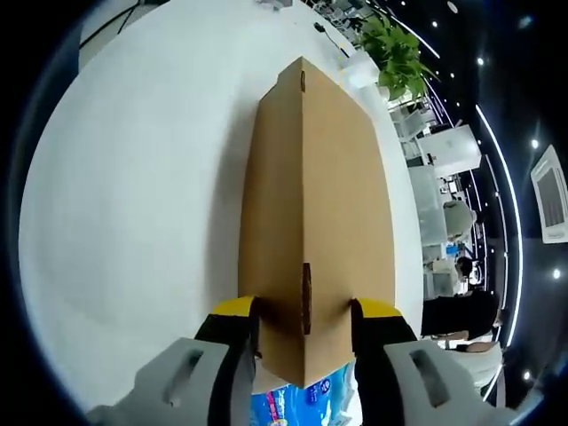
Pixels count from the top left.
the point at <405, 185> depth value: 30.1 inches
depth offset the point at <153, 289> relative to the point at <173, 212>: -1.0 inches
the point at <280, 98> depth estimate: 6.6 inches
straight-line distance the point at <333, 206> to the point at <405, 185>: 32.1 inches
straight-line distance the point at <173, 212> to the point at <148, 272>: 2.2 inches
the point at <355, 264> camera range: 5.2 inches
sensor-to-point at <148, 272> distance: 4.4 inches
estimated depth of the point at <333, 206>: 5.0 inches
